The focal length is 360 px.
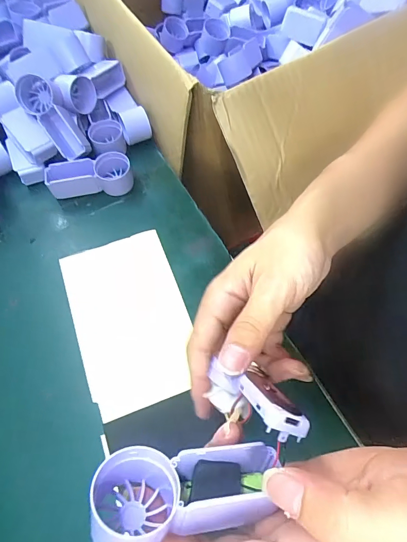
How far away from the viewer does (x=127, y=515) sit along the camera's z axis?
6.90 inches

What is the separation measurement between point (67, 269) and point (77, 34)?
0.942 ft

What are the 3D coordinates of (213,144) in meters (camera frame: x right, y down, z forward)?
(0.011, -0.144, 0.405)

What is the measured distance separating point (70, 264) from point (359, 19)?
1.433 ft

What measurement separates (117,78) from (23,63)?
107 mm

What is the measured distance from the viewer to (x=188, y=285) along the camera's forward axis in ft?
1.205

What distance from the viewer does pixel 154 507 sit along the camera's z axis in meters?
0.181

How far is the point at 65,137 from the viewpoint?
1.355 ft

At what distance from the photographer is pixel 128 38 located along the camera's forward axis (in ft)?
1.344

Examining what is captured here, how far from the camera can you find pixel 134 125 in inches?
16.97

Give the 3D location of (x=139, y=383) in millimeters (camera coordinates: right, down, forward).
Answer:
(-58, 102, 324)

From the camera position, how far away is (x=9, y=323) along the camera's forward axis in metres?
0.352

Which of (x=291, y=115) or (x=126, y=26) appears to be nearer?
(x=291, y=115)

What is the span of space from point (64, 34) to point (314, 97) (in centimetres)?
30.2

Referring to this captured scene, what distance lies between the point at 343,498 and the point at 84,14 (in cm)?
62.1

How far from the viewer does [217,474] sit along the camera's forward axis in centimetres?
18.3

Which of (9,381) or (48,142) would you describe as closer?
(9,381)

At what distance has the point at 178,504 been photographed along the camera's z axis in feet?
0.525

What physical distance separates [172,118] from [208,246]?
0.491 feet

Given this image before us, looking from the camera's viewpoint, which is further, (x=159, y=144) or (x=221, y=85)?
(x=221, y=85)

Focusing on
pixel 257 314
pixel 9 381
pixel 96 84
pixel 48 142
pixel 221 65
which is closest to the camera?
pixel 257 314

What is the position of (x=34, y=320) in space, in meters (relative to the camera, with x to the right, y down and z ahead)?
(-0.171, 0.050, 0.360)

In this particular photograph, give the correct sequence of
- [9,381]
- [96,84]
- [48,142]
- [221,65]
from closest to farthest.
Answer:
[9,381]
[48,142]
[96,84]
[221,65]
